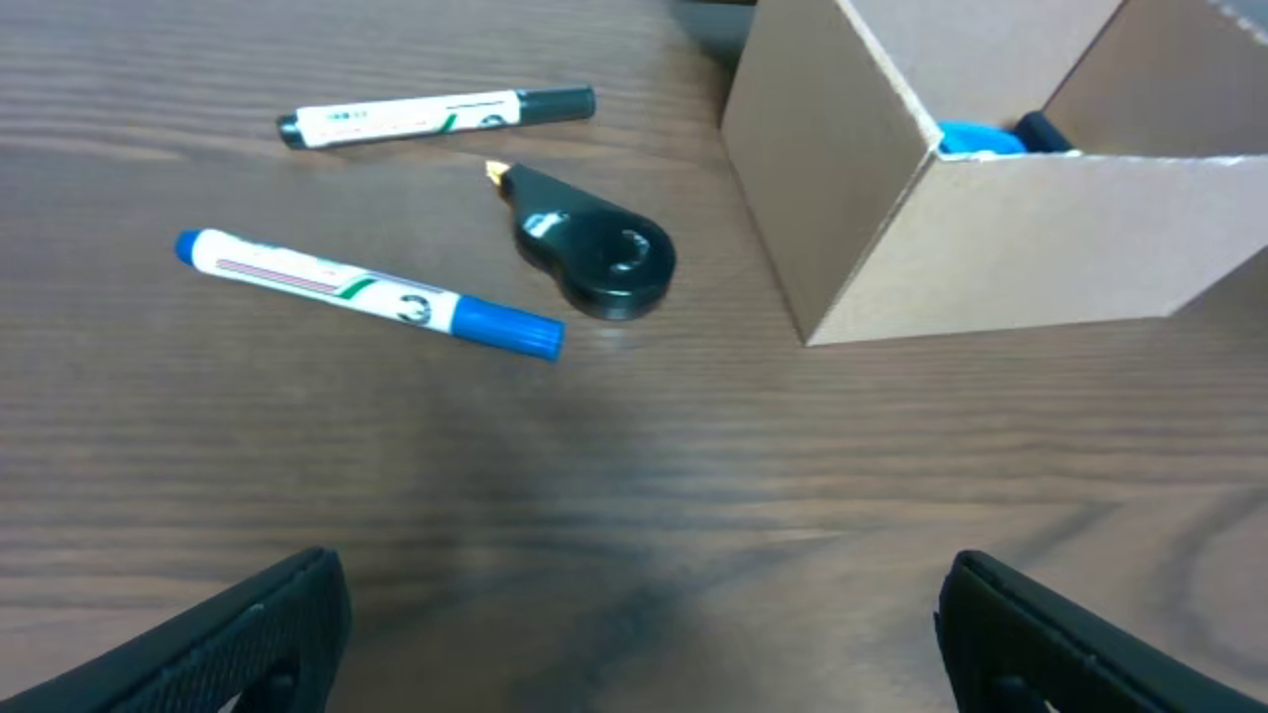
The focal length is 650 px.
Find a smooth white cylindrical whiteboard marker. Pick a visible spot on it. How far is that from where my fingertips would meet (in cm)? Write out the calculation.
Where the fingertips would meet: at (631, 585), depth ≈ 9.5 cm
Smooth white cylindrical whiteboard marker: at (353, 288), depth ≈ 22.6 cm
Forward = object depth − fingertip depth = 22.6 − 9.5 = 13.1 cm
Right of the fingertips ≈ -9.9 cm
Down from the fingertips ≈ -5.8 cm
Distance = √(forward² + right² + down²) = √(13.1² + (-9.9)² + (-5.8)²) = 17.4 cm
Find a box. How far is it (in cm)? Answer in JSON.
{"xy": [932, 244], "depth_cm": 21.4}
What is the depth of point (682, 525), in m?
0.212
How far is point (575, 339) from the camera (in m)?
0.246
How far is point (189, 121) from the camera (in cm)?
27.7
